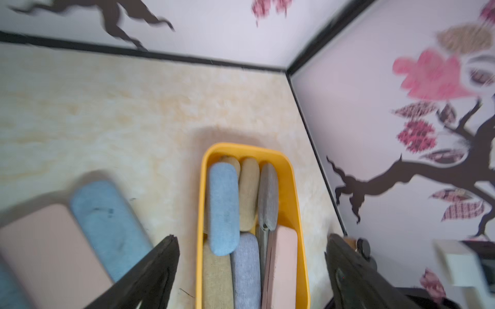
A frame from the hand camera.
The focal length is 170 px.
pointing at the pink case at (281, 271): required horizontal and vertical move
Use mm. Roughly is fine. Reply in plain English.
=> Centering the claw on the pink case at (281, 271) means moving it 70 millimetres to the right and 294 millimetres down.
How much reach is still needed along the approach axis to get level with the yellow-orange plastic tub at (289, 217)? Use mm. Roughly is fine. Reply in plain English.
=> Ignoring sideways offset, the yellow-orange plastic tub is ahead of the fingertips along the tool axis by 269 millimetres.
Project the fingertip-to-pink case at (281, 271) vector onto the approach axis: how long is it? Use mm. Roughly is fine. Reply in plain English.
=> Counting only the direction the gripper points, the pink case at (281, 271) is ahead of the jaw tips by 157 millimetres.
